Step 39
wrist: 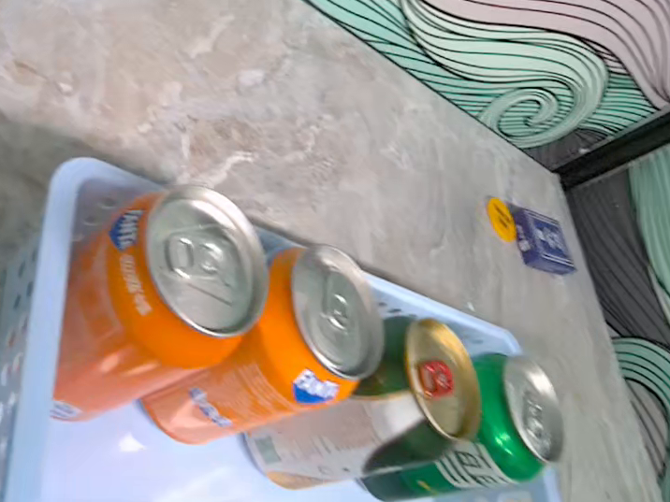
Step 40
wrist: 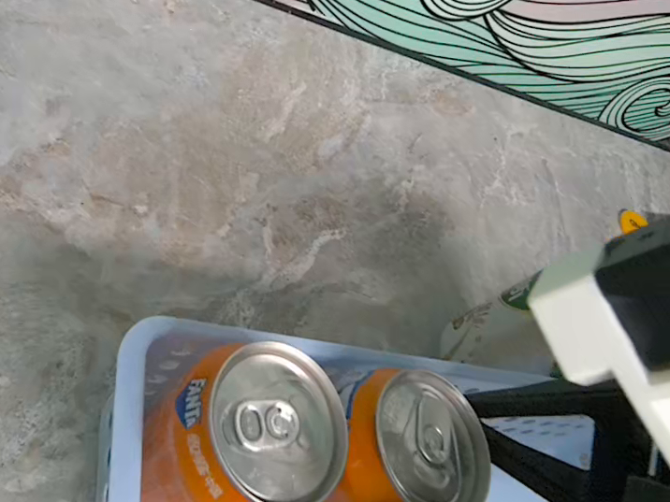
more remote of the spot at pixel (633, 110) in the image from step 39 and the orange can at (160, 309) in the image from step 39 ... spot at pixel (633, 110) in the image from step 39
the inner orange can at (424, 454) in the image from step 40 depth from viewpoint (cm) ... 24.9
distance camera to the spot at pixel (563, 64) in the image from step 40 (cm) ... 70.7
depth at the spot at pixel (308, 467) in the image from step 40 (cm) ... 22.0
